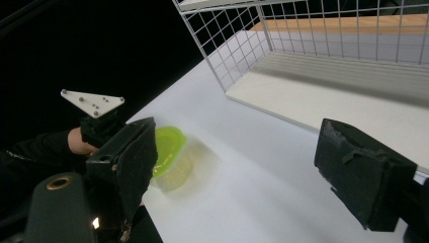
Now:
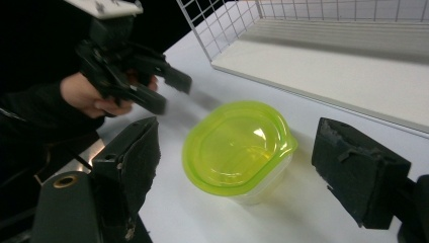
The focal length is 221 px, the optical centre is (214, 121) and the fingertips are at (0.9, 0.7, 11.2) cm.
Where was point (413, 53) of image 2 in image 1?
[412, 95]
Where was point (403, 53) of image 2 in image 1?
[403, 95]
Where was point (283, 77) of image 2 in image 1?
[294, 112]
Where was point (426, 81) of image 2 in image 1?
[424, 124]
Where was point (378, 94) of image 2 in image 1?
[380, 134]
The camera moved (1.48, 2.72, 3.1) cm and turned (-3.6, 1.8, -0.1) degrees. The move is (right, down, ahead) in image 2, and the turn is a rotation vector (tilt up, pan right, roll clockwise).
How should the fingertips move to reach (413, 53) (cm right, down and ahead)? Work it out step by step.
Match in image 1: (412, 95)
Lens distortion: small
Corrected for the turn = (412, 95) rotated by (3.6, -1.8, 0.1) degrees = (402, 82)
Parallax in y = 82 - 53 = 29 px
Pixels from centre = 82 - 121 = -39 px
Depth = (focal length * move down - pixels from centre * move ahead) / parallax = (221 * 2.72 - (-39) * 3.1) / 29 = (601.12 - (-120.9)) / 29 = 722.02 / 29 = 24.9 cm
Right of the camera: about 22.7 cm
Down from the camera: about -7.8 cm
From the fingertips = (right, down, depth) - fingertips = (22.7, -7.8, 24.9) - (0.9, 0.7, 11.2) = (21.8, -8.5, 13.7) cm
Between the fingers? no
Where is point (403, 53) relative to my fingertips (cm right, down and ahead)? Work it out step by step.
Match in image 1: (403, 95)
Lens distortion: small
Corrected for the turn = (403, 95) rotated by (3.6, -1.8, 0.1) degrees = (393, 82)
Parallax in y = 82 - 53 = 29 px
Pixels from centre = 82 - 121 = -39 px
Depth = (focal length * move down - pixels from centre * move ahead) / parallax = (221 * 2.72 - (-39) * 3.1) / 29 = (601.12 - (-120.9)) / 29 = 722.02 / 29 = 24.9 cm
Right of the camera: about 21.6 cm
Down from the camera: about -7.8 cm
From the fingertips = (right, down, depth) - fingertips = (21.6, -7.8, 24.9) - (0.9, 0.7, 11.2) = (20.7, -8.5, 13.7) cm
Between the fingers? no
